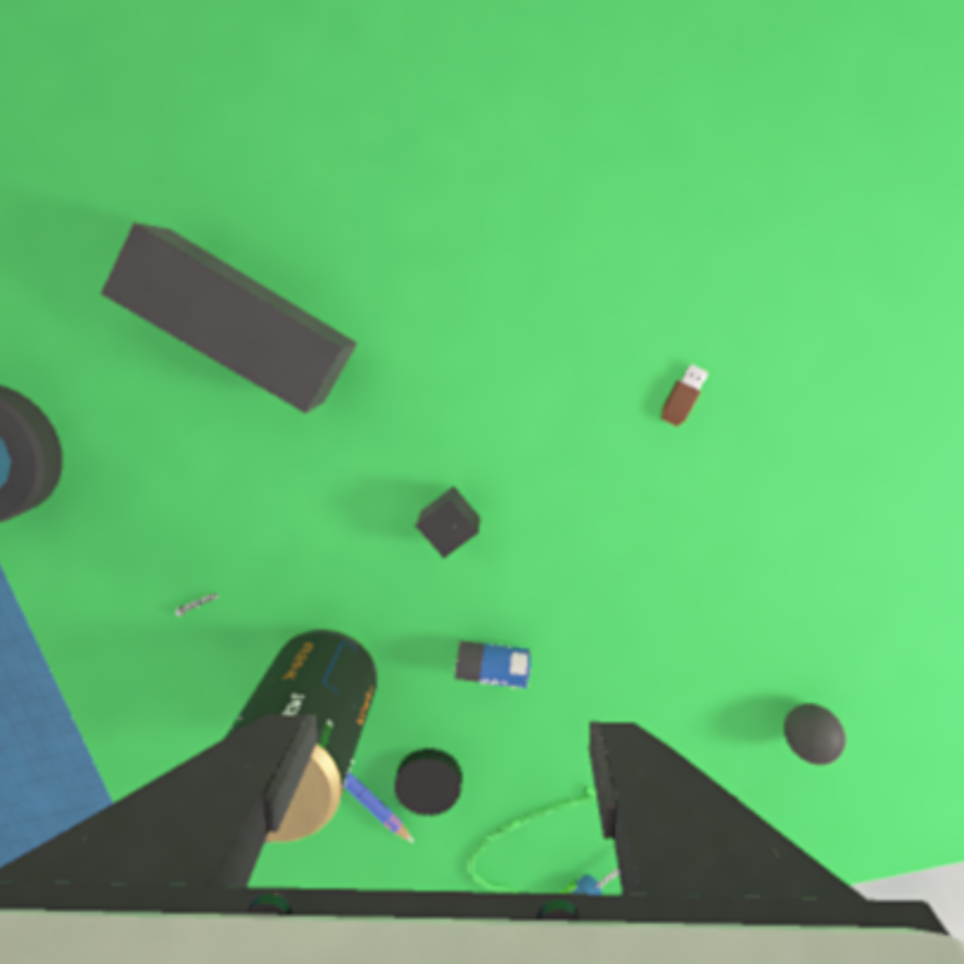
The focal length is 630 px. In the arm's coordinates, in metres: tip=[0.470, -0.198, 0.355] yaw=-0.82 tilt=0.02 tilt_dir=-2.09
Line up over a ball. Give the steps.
Ball: at (815, 734)
Where the gripper would land: (492, 424)
Offset right in the picture ≈ 0.222 m
Offset up in the picture ≈ -0.200 m
Picture right, in the arm's axes = (cos(yaw), sin(yaw)) = (cos(-0.82), sin(-0.82)) = (0.682, -0.731)
Picture up, in the arm's axes = (-sin(yaw), cos(yaw)) = (0.731, 0.682)
Move = offset right × picture right + offset up × picture up = 0.222 × (0.682, -0.731) + (-0.200) × (0.731, 0.682) = (0.005, -0.299) m
New position = tip + move = (0.470, -0.198) + (0.005, -0.299) = (0.475, -0.497) m
Distance to move = √(0.005² + (-0.299)²) = 0.299 m
Lined up already (within 0.02 m)? 0.299 ≥ 0.02, so no
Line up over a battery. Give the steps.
Battery: at (492, 663)
Where the gripper would land: (492, 424)
Offset right in the picture ≈ 0.004 m
Offset up in the picture ≈ -0.158 m
Picture right, in the arm's axes = (cos(yaw), sin(yaw)) = (cos(-0.82), sin(-0.82)) = (0.682, -0.731)
Picture up, in the arm's axes = (-sin(yaw), cos(yaw)) = (0.731, 0.682)
Move = offset right × picture right + offset up × picture up = 0.004 × (0.682, -0.731) + (-0.158) × (0.731, 0.682) = (-0.113, -0.111) m
New position = tip + move = (0.470, -0.198) + (-0.113, -0.111) = (0.357, -0.309) m
Distance to move = √((-0.113)² + (-0.111)²) = 0.158 m
Lined up already (within 0.02 m)? 0.158 ≥ 0.02, so no
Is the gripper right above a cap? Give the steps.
Cap: at (428, 782)
Where the gripper would land: (492, 424)
Offset right in the picture ≈ -0.041 m
Offset up in the picture ≈ -0.264 m
Picture right, in the arm's axes = (cos(yaw), sin(yaw)) = (cos(-0.82), sin(-0.82)) = (0.682, -0.731)
Picture up, in the arm's axes = (-sin(yaw), cos(yaw)) = (0.731, 0.682)
Move = offset right × picture right + offset up × picture up = -0.041 × (0.682, -0.731) + (-0.264) × (0.731, 0.682) = (-0.221, -0.150) m
New position = tip + move = (0.470, -0.198) + (-0.221, -0.150) = (0.249, -0.348) m
Distance to move = √((-0.221)² + (-0.150)²) = 0.267 m
Lined up (within 0.02 m)? 0.267 ≥ 0.02, so no
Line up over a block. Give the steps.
Block: at (447, 523)
Where the gripper would land: (492, 424)
Offset right in the picture ≈ -0.026 m
Offset up in the picture ≈ -0.058 m
Picture right, in the arm's axes = (cos(yaw), sin(yaw)) = (cos(-0.82), sin(-0.82)) = (0.682, -0.731)
Picture up, in the arm's axes = (-sin(yaw), cos(yaw)) = (0.731, 0.682)
Move = offset right × picture right + offset up × picture up = -0.026 × (0.682, -0.731) + (-0.058) × (0.731, 0.682) = (-0.060, -0.021) m
New position = tip + move = (0.470, -0.198) + (-0.060, -0.021) = (0.410, -0.219) m
Distance to move = √((-0.060)² + (-0.021)²) = 0.064 m
Lined up already (within 0.02 m)? 0.064 ≥ 0.02, so no
